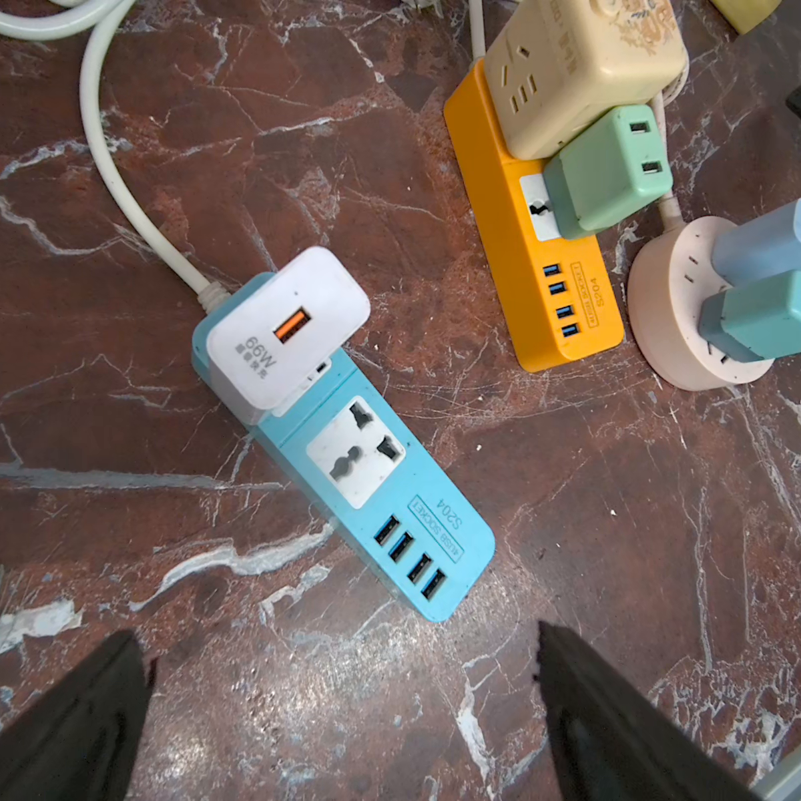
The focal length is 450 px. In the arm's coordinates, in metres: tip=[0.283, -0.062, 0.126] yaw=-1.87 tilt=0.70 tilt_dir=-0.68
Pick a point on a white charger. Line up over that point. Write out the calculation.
White charger: at (284, 332)
Spot straight below the gripper: (264, 561)
Gap right in the image ≈ -0.008 m (as if seen from straight overhead; perspective puts the point's pixel right of the landing spot)
Gap up in the image ≈ 0.076 m
Image right, in the arm's axes = (cos(yaw), sin(yaw)) = (cos(-1.87), sin(-1.87)) = (-0.295, -0.956)
Image up, in the arm's axes = (-sin(yaw), cos(yaw)) = (0.956, -0.295)
Move = gap right · image right + gap up · image up = -0.008 · (-0.295, -0.956) + 0.076 · (0.956, -0.295) = (0.075, -0.015) m
Goal = tip + move = (0.283, -0.062) + (0.075, -0.015) = (0.358, -0.077) m
Length of the move = √(0.075² + (-0.015)²) = 0.076 m
Already lined up (within 0.02 m)? 0.076 ≥ 0.02, so no
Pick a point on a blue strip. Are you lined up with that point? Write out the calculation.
Blue strip: at (368, 472)
Spot straight below the gripper: (264, 561)
Gap right in the image ≈ 0.039 m
Gap up in the image ≈ 0.037 m
Image right, in the arm's axes = (cos(yaw), sin(yaw)) = (cos(-1.87), sin(-1.87)) = (-0.295, -0.956)
Image up, in the arm's axes = (-sin(yaw), cos(yaw)) = (0.956, -0.295)
Move = gap right · image right + gap up · image up = 0.039 · (-0.295, -0.956) + 0.037 · (0.956, -0.295) = (0.024, -0.048) m
Goal = tip + move = (0.283, -0.062) + (0.024, -0.048) = (0.307, -0.110) m
Length of the move = √(0.024² + (-0.048)²) = 0.054 m
Lined up (within 0.02 m)? 0.054 ≥ 0.02, so no
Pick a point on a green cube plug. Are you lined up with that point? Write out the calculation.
Green cube plug: at (605, 171)
Spot straight below the gripper: (264, 561)
Gap right in the image ≈ 0.145 m
Gap up in the image ≈ 0.167 m
Image right, in the arm's axes = (cos(yaw), sin(yaw)) = (cos(-1.87), sin(-1.87)) = (-0.295, -0.956)
Image up, in the arm's axes = (-sin(yaw), cos(yaw)) = (0.956, -0.295)
Move = gap right · image right + gap up · image up = 0.145 · (-0.295, -0.956) + 0.167 · (0.956, -0.295) = (0.117, -0.188) m
Goal = tip + move = (0.283, -0.062) + (0.117, -0.188) = (0.400, -0.250) m
Length of the move = √(0.117² + (-0.188)²) = 0.221 m
Lined up (within 0.02 m)? 0.221 ≥ 0.02, so no
